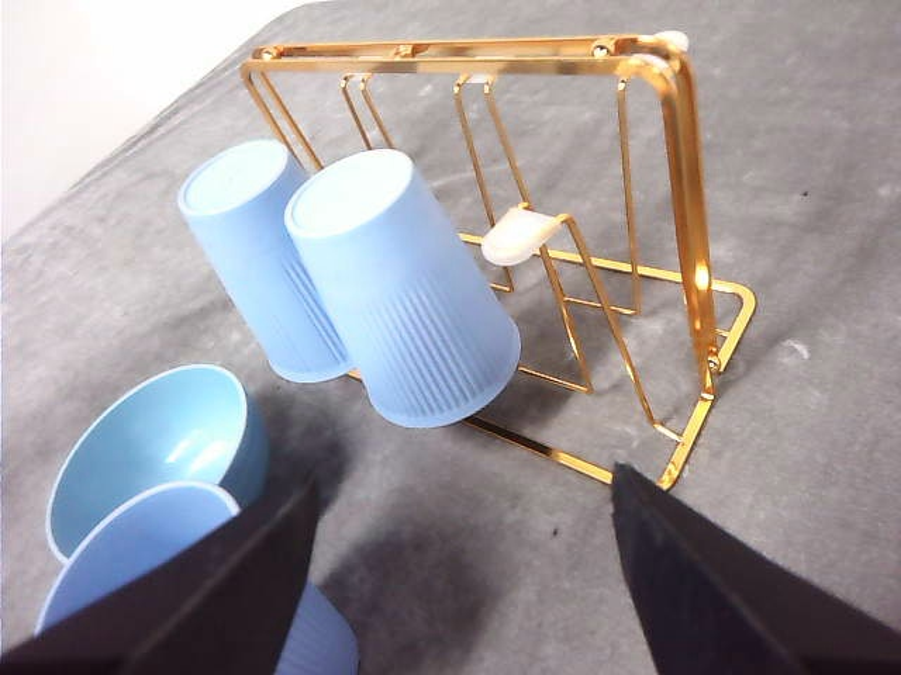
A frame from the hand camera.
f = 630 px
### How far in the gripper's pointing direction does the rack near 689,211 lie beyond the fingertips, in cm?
12.2 cm

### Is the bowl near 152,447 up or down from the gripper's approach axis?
down

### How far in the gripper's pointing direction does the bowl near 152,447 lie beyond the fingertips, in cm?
22.3 cm

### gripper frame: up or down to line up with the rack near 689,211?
up

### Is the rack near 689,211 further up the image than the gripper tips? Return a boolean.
true

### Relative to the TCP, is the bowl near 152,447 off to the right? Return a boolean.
false

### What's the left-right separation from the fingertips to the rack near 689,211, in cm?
8.0 cm to the right

